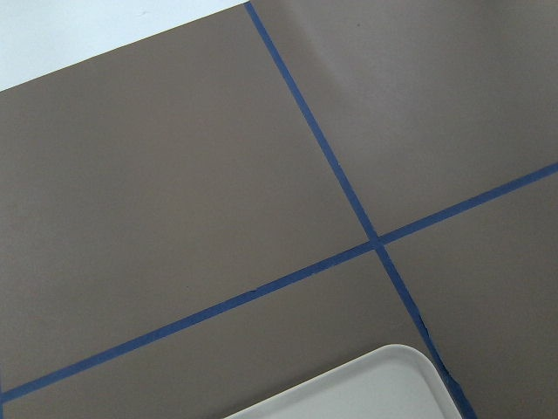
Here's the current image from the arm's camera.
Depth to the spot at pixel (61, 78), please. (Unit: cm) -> 55.3 centimetres
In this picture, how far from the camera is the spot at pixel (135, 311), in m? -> 0.411 metres
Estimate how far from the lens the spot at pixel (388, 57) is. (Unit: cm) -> 51.3 centimetres
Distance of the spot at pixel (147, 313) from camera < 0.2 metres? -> no
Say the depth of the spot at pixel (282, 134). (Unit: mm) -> 481 millimetres
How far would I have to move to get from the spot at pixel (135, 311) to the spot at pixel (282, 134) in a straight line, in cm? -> 25.3 centimetres
